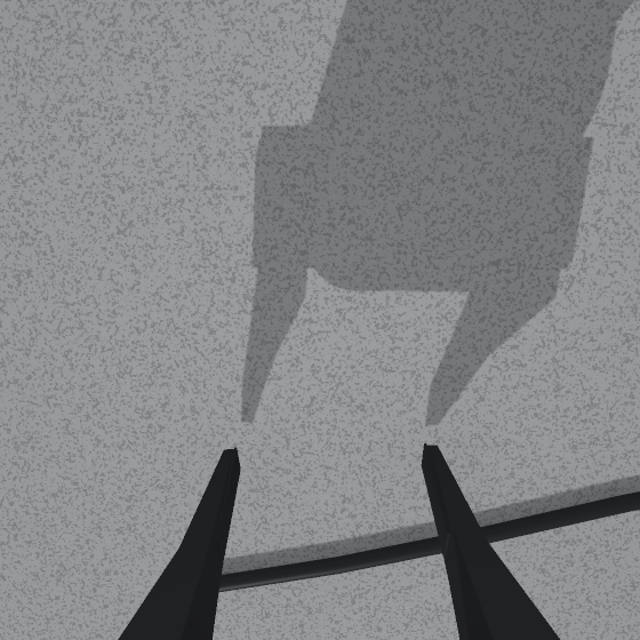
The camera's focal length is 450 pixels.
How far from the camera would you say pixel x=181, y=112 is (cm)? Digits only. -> 14.5
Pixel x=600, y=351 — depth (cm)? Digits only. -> 15.4
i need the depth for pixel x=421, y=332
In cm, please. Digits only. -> 15.4
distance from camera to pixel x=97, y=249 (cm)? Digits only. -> 15.4
